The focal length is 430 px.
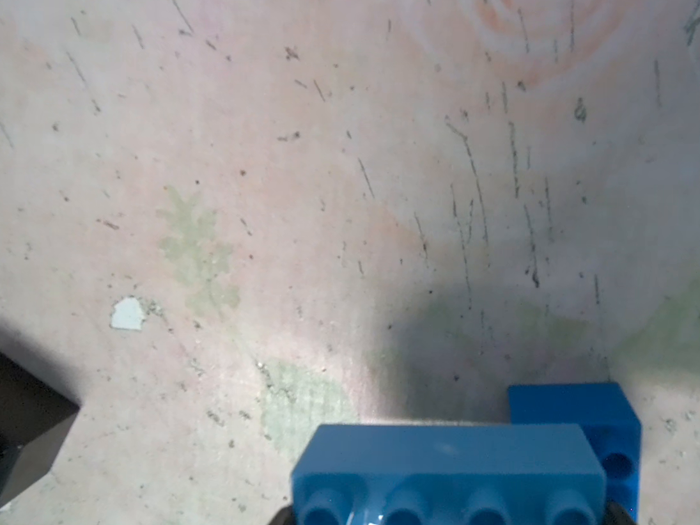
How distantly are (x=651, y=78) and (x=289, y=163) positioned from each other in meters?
0.094

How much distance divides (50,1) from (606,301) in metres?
0.165

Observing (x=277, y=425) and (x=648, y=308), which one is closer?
(x=648, y=308)

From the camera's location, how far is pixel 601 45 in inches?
3.73

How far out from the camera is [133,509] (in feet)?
0.554

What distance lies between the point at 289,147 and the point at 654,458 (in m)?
0.134

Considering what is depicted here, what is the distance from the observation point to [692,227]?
0.314 ft

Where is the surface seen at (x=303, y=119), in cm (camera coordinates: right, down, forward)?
(-1.1, -3.5, 12.0)

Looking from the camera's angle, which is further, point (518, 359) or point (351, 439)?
point (518, 359)

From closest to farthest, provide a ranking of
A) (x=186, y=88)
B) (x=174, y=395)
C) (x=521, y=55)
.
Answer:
(x=521, y=55) → (x=186, y=88) → (x=174, y=395)

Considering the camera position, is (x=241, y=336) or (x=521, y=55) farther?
(x=241, y=336)

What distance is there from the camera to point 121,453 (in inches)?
6.45

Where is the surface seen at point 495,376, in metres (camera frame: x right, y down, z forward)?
(0.043, 0.031, 0.120)

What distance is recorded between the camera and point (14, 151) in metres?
0.147

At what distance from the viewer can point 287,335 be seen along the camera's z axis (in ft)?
0.446

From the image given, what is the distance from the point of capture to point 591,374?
0.111m

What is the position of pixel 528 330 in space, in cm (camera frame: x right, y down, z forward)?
(5.1, 1.8, 11.4)

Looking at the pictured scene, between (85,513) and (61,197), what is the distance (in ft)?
0.346

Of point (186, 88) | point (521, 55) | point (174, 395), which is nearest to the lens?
point (521, 55)

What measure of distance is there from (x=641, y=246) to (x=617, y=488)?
0.186 ft

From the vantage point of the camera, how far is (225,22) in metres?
0.121

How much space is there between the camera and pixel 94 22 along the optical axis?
131mm

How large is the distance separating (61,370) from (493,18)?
16.5cm
